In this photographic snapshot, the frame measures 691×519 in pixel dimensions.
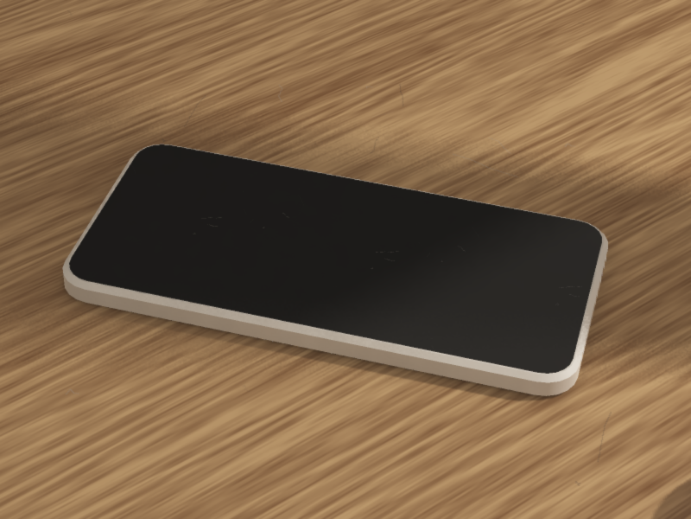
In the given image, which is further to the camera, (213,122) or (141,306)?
(213,122)

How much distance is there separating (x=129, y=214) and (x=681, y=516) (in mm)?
187

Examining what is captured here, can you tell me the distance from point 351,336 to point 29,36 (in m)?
0.20

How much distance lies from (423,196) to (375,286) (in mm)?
46

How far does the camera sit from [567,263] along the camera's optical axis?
48.9cm

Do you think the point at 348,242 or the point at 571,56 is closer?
the point at 348,242

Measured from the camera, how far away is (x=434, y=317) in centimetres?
46.9

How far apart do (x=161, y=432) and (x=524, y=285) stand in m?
0.11

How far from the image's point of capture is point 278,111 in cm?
56.0

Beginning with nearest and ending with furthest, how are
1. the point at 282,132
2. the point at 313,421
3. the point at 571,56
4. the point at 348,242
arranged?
the point at 313,421
the point at 348,242
the point at 282,132
the point at 571,56

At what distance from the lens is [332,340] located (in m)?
0.46

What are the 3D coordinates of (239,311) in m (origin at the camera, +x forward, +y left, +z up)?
(0.469, 0.030, -0.015)

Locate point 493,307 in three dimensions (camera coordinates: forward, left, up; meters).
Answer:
(0.473, -0.042, -0.014)

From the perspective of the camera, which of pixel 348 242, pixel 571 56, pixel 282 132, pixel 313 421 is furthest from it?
pixel 571 56

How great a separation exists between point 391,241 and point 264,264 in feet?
0.13

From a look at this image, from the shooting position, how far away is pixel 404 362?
46.2 cm

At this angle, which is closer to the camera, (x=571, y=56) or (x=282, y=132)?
(x=282, y=132)

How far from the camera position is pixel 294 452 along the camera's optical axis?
43.9cm

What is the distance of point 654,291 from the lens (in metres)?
0.49

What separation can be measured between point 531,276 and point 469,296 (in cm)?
2.1

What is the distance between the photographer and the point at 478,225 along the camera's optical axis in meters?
0.50

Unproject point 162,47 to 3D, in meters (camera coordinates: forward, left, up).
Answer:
(0.589, 0.065, 0.075)

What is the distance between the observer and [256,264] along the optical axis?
0.48m
